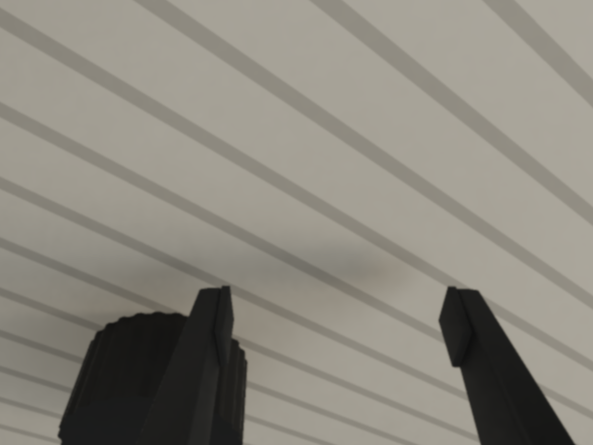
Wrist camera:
Does the camera see the surface at x=83, y=157 from a shorter distance than the surface at x=261, y=268?
Options: No | Yes
Yes
what is distance of the surface at x=399, y=266 to the camera
Options: 13 centimetres | 24 centimetres | 45 centimetres
13 centimetres
camera to the cap near x=133, y=385 distance pls
Options: 7 centimetres | 12 centimetres
12 centimetres
Which lies at a shorter distance from the camera: the surface at x=400, y=425 or the surface at x=153, y=12?
Options: the surface at x=400, y=425 | the surface at x=153, y=12
the surface at x=153, y=12
Please report the distance between the lens and the surface at x=569, y=74.
Options: 19 centimetres | 5 centimetres | 10 centimetres | 3 centimetres
10 centimetres
So how far away from us is the surface at x=16, y=406 in this picture?
Options: 5 centimetres | 3 centimetres | 10 centimetres | 17 centimetres
17 centimetres
What's the as-the-crow-flies distance from the cap near x=133, y=385 to the surface at x=400, y=425?
Options: 22 centimetres | 11 centimetres
11 centimetres
Estimate the real-world distance between the surface at x=399, y=266 and the surface at x=569, y=74.
Options: 6 centimetres | 4 centimetres | 9 centimetres | 14 centimetres
6 centimetres
